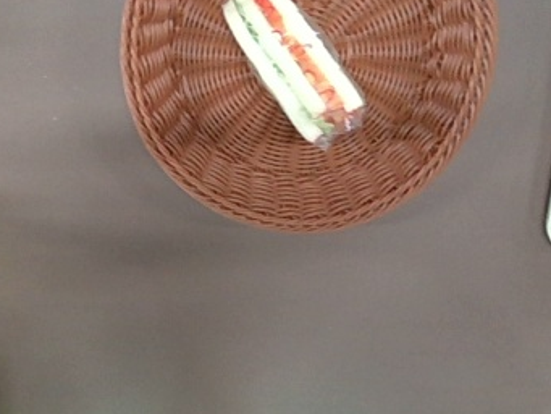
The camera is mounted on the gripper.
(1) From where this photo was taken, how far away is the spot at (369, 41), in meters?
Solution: 0.539 meters
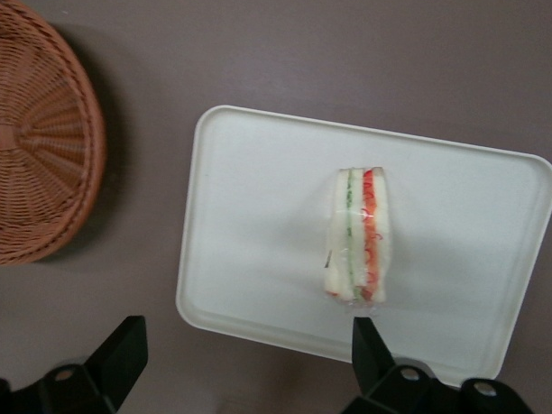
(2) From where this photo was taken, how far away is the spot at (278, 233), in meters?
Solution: 0.403 meters
